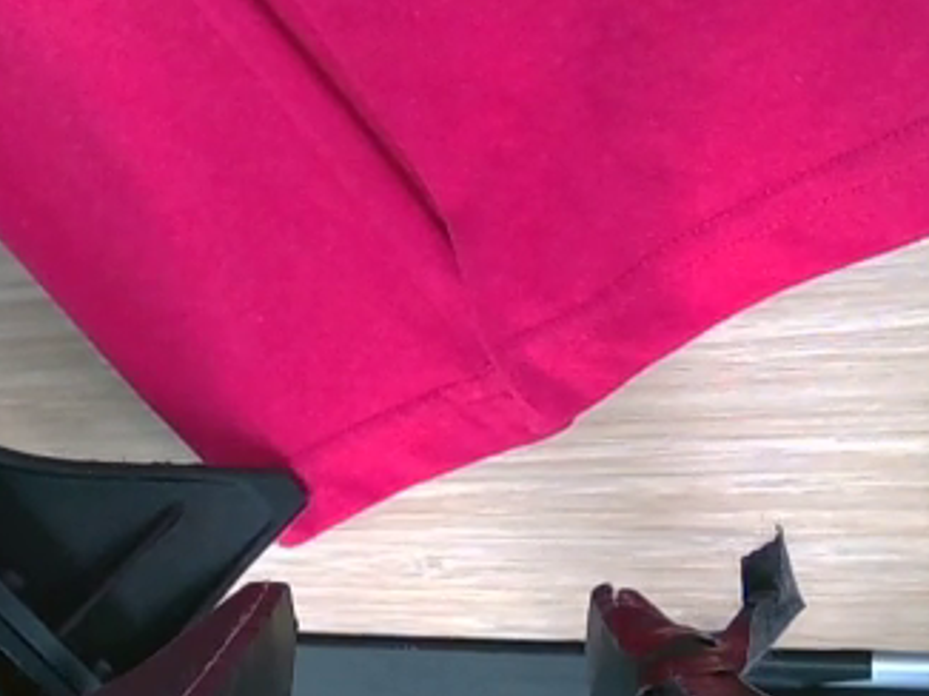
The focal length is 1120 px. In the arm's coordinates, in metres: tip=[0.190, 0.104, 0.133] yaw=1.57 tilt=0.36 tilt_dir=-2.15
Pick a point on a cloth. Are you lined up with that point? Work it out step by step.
Cloth: pixel (391, 112)
Where the gripper would land: (610, 222)
Error right in the picture: about -0.049 m
Error up in the picture: about 0.017 m
Picture right, in the arm's axes = (cos(yaw), sin(yaw)) = (cos(1.57), sin(1.57)) = (0.001, 1.000)
Picture up, in the arm's axes = (-sin(yaw), cos(yaw)) = (-1.000, 0.001)
Move = error right * picture right + error up * picture up = -0.049 * (0.001, 1.000) + 0.017 * (-1.000, 0.001) = (-0.017, -0.049) m
Goal = tip + move = (0.190, 0.104) + (-0.017, -0.049) = (0.173, 0.055) m
Length of the move = sqrt((-0.017)^2 + (-0.049)^2) = 0.052 m
Lined up (within 0.02 m)? 0.052 >= 0.02, so no
